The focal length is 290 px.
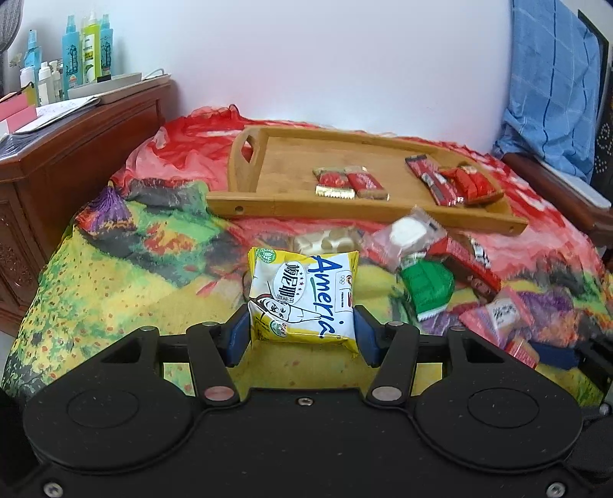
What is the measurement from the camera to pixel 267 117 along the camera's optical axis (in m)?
0.69

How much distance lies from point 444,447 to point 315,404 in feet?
0.10

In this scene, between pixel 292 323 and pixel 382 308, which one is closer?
pixel 292 323

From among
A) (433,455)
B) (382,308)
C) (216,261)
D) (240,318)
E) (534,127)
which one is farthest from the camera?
(534,127)

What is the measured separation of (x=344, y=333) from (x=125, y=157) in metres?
0.49

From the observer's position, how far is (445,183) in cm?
32.0

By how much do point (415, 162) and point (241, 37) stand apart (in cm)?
52.0

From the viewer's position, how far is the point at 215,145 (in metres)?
0.43

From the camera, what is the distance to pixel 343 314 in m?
0.15

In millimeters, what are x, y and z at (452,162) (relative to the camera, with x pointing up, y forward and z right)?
(136, 431, 252)

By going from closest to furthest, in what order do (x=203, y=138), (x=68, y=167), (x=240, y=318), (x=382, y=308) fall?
(x=240, y=318)
(x=382, y=308)
(x=68, y=167)
(x=203, y=138)

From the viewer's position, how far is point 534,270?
254 mm

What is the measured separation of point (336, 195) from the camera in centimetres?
30.5

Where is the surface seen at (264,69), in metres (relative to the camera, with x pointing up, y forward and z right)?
(0.427, 0.610, -0.099)

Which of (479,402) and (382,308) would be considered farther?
(382,308)

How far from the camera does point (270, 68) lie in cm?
61.1

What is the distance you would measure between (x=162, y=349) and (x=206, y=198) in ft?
0.61

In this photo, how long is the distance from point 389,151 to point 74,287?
483mm

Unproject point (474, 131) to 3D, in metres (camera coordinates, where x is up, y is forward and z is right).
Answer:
(0.333, 0.710, 0.515)

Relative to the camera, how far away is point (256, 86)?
63.5 centimetres

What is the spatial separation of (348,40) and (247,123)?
331 mm

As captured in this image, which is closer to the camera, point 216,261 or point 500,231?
point 216,261

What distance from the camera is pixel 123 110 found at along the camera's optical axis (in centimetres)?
38.9
